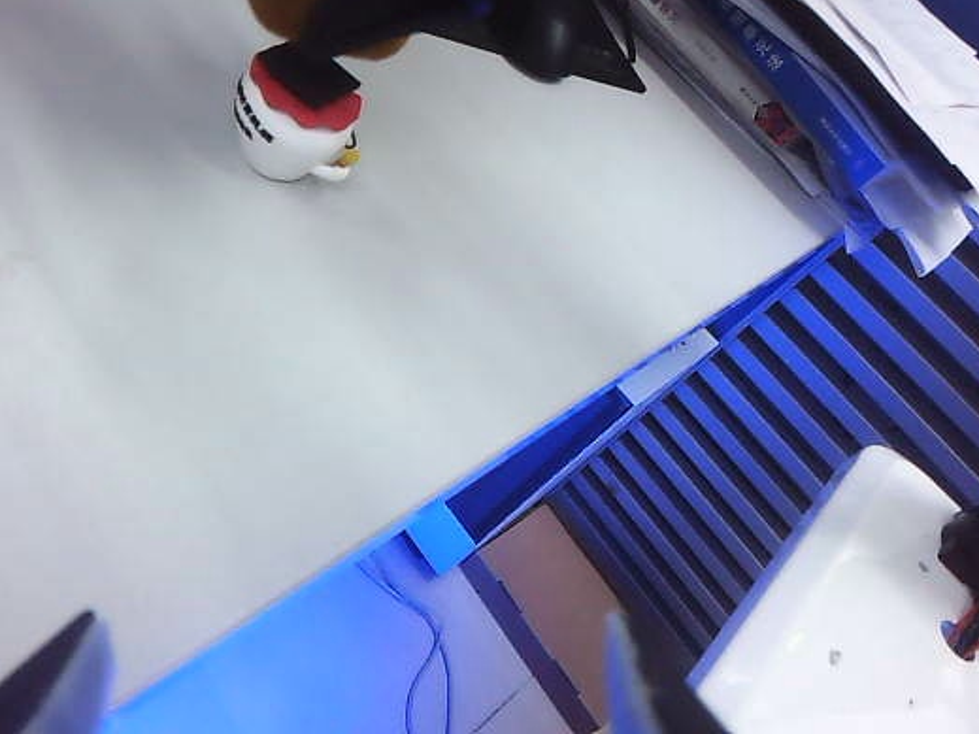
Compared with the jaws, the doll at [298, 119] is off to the left.
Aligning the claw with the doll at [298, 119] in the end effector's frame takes 0.052 m left and 0.036 m down.
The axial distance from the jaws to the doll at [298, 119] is 0.288 m.
